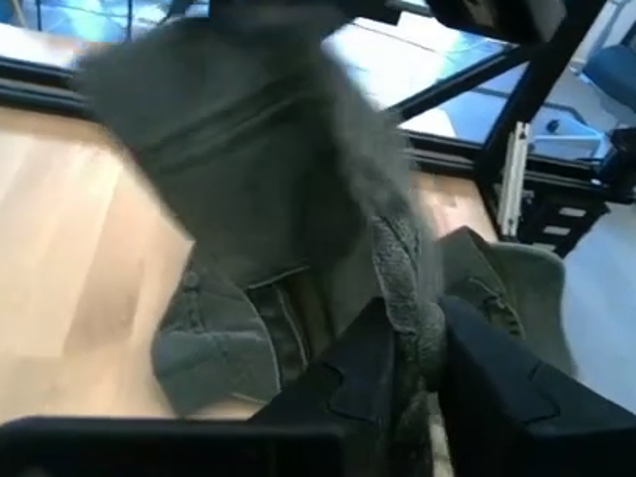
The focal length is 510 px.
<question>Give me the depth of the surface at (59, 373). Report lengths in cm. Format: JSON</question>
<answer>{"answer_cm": 42.0}</answer>
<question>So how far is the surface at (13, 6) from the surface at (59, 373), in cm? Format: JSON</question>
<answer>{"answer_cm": 242.1}</answer>
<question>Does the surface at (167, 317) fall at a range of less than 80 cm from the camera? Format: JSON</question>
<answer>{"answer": true}</answer>
